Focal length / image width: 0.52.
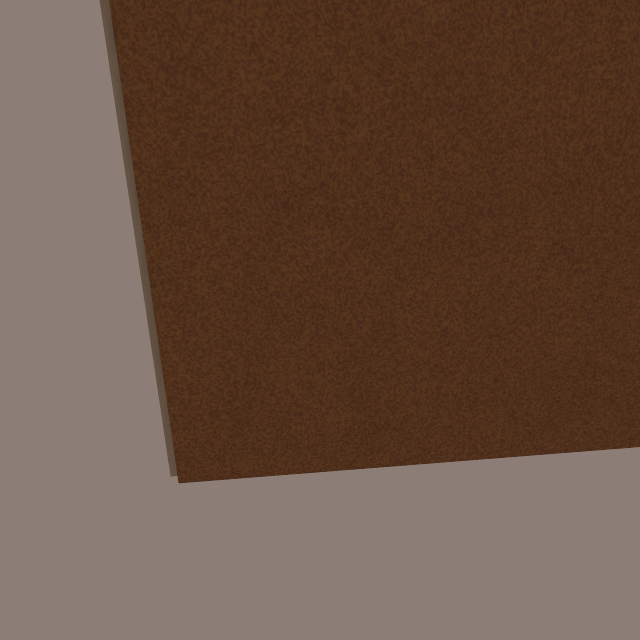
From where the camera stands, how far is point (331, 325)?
1355 millimetres

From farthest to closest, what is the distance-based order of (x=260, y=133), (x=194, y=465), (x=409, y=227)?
(x=194, y=465), (x=409, y=227), (x=260, y=133)

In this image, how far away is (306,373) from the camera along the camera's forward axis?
139.1cm

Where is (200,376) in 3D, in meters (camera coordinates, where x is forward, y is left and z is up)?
(1.362, 0.473, -0.223)

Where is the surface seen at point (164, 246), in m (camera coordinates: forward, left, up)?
(1.247, 0.563, 0.266)

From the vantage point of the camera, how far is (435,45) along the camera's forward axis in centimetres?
117.1

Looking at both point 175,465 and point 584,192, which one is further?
point 175,465

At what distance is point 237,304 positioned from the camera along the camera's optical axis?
131.1cm

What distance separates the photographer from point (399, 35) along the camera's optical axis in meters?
1.156

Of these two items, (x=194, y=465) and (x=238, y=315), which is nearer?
(x=238, y=315)

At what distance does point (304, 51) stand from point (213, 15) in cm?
30.5

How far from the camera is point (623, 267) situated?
1.391 meters

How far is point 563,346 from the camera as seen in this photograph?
1447 millimetres

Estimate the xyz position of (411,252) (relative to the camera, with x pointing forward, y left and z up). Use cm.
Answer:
(131.6, -35.0, 25.8)

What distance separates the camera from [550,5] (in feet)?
3.837

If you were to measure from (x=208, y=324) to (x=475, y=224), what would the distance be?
1.088 m

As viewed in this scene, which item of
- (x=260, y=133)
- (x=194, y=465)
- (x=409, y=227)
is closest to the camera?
(x=260, y=133)

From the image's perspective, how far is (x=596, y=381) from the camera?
149.5 centimetres

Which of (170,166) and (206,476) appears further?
(206,476)

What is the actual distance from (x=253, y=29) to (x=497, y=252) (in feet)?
3.797

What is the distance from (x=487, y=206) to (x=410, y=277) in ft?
1.269

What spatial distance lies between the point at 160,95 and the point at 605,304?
6.099 feet

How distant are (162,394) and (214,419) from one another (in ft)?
0.788
